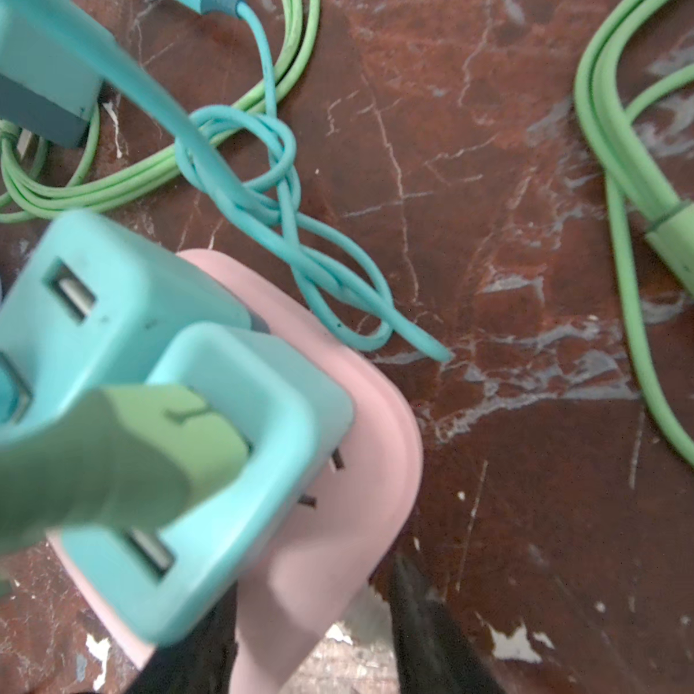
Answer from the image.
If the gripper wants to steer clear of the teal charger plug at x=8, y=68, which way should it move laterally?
right
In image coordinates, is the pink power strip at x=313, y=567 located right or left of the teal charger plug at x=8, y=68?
right
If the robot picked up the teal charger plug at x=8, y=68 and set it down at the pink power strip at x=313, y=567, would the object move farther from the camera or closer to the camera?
closer
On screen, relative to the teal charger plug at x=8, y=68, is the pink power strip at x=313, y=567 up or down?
down
